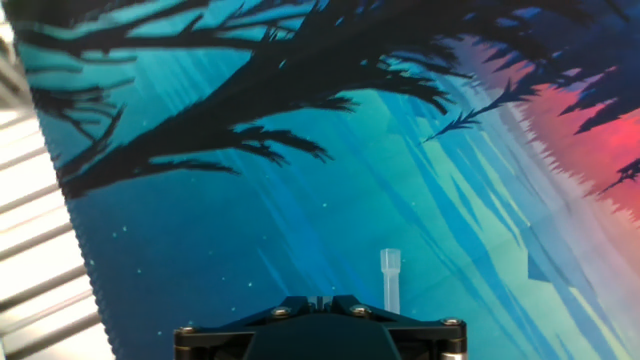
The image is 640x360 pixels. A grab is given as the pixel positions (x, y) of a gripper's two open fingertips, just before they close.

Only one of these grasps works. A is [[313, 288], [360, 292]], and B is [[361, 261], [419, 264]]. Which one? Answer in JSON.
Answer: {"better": "B", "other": "misses"}

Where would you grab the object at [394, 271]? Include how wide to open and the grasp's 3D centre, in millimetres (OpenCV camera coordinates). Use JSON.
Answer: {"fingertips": [[367, 265], [413, 265]], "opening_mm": 35, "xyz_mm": [50, 60, 343]}

